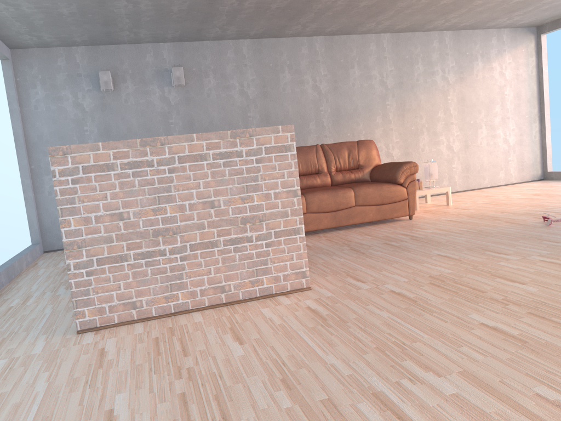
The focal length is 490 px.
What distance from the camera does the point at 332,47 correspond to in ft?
22.6

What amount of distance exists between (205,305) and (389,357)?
130 cm

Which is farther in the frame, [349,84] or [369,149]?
[349,84]

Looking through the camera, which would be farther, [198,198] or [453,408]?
[198,198]

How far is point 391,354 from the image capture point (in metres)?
2.04

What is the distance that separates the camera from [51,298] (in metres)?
3.66

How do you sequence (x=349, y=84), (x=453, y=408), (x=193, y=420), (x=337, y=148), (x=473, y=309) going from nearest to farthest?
(x=453, y=408)
(x=193, y=420)
(x=473, y=309)
(x=337, y=148)
(x=349, y=84)

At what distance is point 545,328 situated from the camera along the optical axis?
2.13m

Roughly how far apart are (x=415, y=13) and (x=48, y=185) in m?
5.07

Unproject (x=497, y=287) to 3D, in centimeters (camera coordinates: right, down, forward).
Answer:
(123, 44, 276)

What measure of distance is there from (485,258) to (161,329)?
2.26m

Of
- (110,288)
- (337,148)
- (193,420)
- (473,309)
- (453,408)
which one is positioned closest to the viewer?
(453,408)

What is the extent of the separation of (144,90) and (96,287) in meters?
4.04

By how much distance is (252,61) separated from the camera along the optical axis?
658cm

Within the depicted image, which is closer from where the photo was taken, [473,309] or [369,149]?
[473,309]

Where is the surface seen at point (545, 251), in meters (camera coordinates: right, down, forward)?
(1.88, 0.29, 3.43)

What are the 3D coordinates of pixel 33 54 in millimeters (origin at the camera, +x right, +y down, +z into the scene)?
(-2966, -1873, 5839)

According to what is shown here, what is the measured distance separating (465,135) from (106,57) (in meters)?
5.34

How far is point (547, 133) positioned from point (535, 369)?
7260 millimetres

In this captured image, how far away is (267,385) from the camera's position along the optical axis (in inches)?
74.3

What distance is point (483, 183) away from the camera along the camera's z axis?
775 centimetres

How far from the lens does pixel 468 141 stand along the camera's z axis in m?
7.62

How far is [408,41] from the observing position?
7200 millimetres
